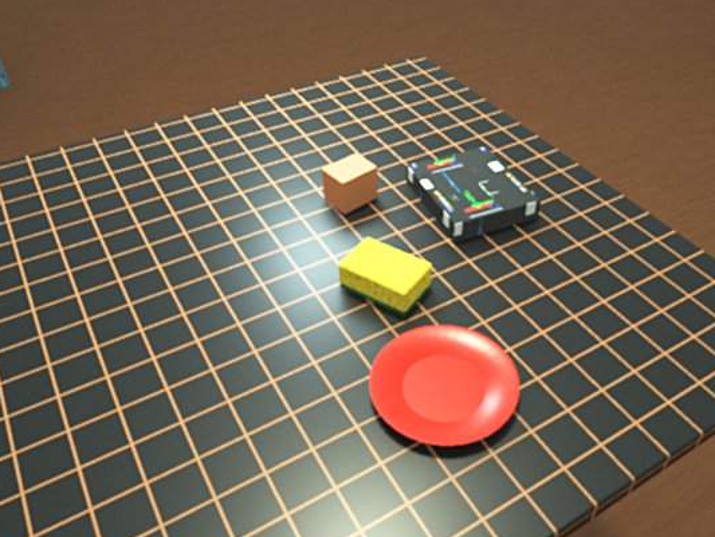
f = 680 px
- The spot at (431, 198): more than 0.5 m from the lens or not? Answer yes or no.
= Yes
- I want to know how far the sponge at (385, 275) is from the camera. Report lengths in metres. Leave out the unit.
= 0.844
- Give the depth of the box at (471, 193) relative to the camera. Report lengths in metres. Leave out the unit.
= 0.978
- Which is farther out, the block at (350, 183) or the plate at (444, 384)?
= block
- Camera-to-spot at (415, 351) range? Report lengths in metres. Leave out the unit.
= 0.791
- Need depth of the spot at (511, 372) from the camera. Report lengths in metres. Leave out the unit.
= 0.753
